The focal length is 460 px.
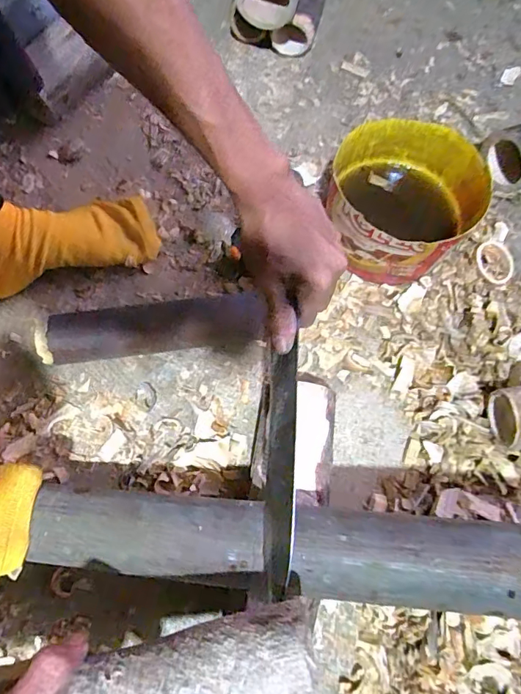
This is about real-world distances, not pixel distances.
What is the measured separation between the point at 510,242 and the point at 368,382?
0.228 meters

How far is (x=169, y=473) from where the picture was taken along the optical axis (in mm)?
446

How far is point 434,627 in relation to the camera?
0.382 meters

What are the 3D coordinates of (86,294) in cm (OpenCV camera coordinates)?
(-19.7, -6.0, 51.4)

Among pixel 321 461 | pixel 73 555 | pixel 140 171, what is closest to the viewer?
pixel 73 555

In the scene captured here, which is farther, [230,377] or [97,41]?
[230,377]

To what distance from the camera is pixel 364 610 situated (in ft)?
1.370

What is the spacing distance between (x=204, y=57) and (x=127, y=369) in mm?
314

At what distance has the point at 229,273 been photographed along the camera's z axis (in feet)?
1.689

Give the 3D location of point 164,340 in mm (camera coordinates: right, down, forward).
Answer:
(-95, -7, 452)

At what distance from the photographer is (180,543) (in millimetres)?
345

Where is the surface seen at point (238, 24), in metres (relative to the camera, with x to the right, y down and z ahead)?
(-0.029, -0.425, 0.580)

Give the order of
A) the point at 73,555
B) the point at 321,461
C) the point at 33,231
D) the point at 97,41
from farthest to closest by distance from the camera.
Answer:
the point at 33,231
the point at 321,461
the point at 73,555
the point at 97,41

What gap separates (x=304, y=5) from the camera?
573mm

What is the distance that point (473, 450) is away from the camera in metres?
0.435

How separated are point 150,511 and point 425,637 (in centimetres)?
24.1

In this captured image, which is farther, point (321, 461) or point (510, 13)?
point (510, 13)

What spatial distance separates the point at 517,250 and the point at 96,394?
482mm

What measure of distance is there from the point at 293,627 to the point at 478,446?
0.836ft

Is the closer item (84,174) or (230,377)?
(230,377)

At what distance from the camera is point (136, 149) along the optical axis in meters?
0.571

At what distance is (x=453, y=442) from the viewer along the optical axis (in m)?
0.445

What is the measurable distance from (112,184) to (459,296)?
1.395 feet
